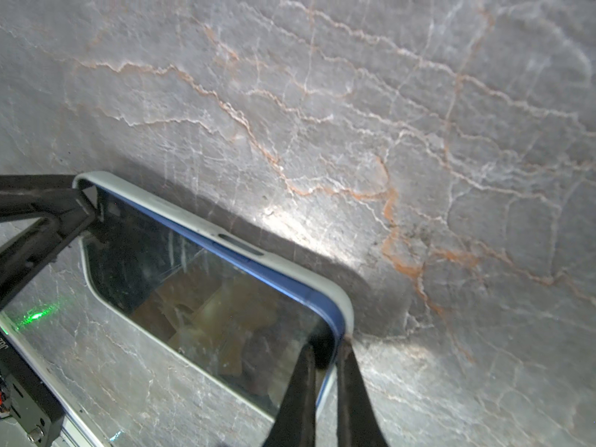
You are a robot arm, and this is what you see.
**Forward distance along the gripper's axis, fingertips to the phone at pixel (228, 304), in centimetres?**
2.0

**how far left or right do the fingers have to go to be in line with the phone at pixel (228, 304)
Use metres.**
left 0.041

